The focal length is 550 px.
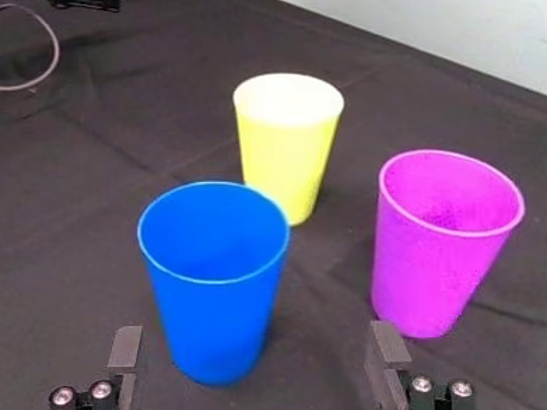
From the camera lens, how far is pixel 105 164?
0.40 m

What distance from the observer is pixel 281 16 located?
25.86 inches

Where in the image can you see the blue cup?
(216, 277)

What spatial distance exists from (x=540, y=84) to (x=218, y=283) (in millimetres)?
726

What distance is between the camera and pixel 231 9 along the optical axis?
0.67 m

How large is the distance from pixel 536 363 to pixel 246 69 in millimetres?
361

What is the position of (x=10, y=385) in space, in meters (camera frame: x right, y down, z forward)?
(-0.125, 0.086, 0.256)

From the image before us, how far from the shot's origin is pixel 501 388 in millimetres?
278

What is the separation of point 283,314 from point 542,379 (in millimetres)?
128

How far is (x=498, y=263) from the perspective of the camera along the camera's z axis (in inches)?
13.66

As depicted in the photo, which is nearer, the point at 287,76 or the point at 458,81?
the point at 287,76

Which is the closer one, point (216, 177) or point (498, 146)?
point (216, 177)

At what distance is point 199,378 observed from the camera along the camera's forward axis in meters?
0.27

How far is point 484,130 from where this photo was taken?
46.9 centimetres

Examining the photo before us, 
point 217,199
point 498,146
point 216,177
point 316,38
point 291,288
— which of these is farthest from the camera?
point 316,38

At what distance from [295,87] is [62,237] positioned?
6.86 inches

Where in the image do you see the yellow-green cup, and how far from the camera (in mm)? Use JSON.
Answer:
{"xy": [287, 144], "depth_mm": 308}

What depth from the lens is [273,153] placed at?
1.030 ft

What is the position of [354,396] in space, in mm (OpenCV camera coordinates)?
(37, 89, 269)
